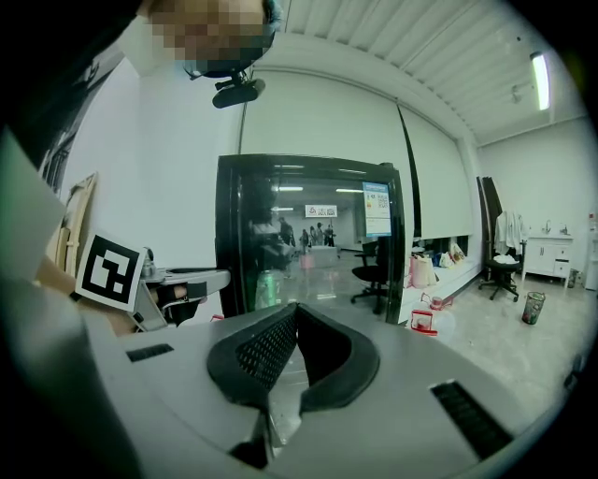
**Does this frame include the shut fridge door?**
yes

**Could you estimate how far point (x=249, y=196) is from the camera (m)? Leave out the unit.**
0.229

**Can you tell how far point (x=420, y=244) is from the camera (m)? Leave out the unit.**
2.561

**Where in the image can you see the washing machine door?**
not in this picture

